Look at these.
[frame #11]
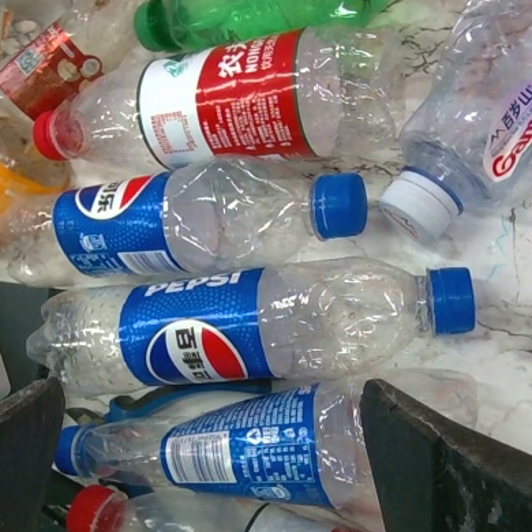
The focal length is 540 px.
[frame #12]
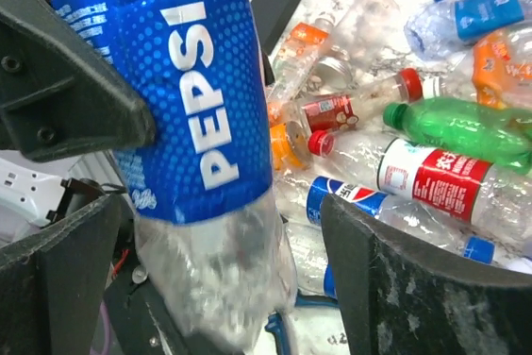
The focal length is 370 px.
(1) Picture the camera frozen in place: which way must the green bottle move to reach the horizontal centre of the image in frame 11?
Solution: right
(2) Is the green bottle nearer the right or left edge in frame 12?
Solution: right
